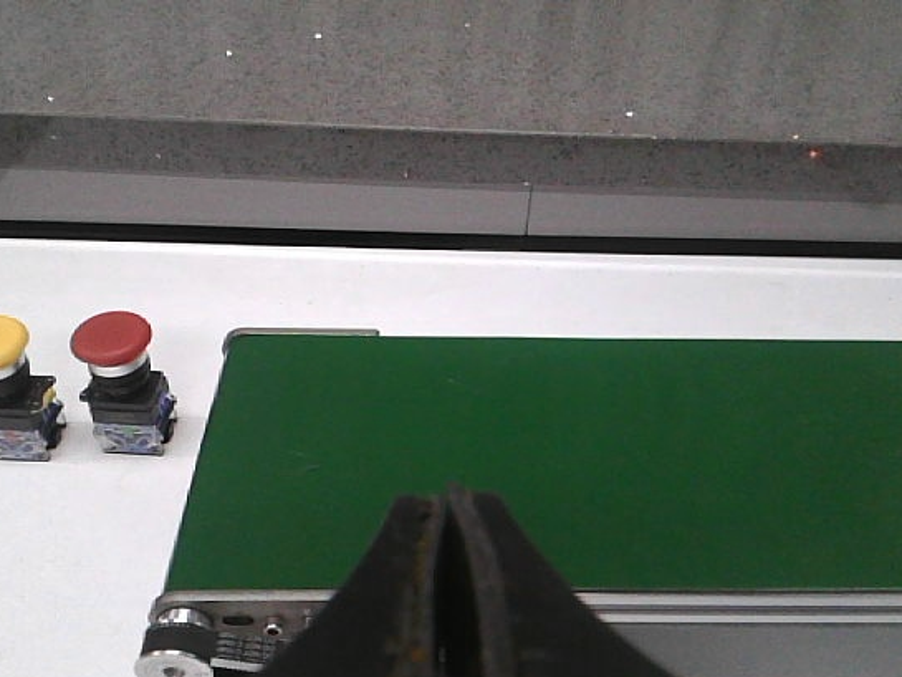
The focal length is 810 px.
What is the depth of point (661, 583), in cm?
31.9
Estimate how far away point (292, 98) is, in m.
0.559
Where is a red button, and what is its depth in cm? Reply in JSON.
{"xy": [113, 338], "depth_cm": 40.3}
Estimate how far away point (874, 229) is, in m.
0.610
